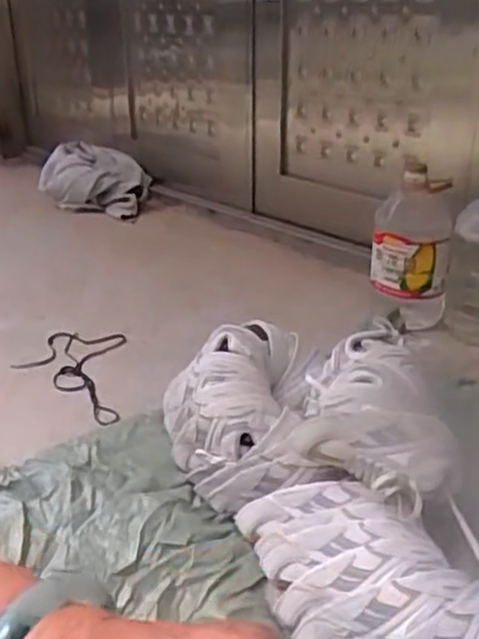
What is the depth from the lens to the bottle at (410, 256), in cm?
156.9
